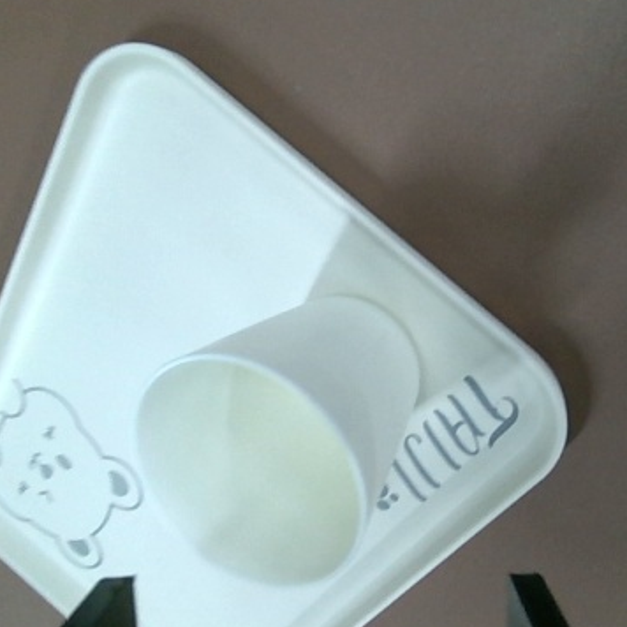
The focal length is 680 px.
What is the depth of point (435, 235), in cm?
23.2
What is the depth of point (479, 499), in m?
0.259
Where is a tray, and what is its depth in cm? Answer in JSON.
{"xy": [180, 226], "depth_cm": 26.2}
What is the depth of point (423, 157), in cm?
22.4
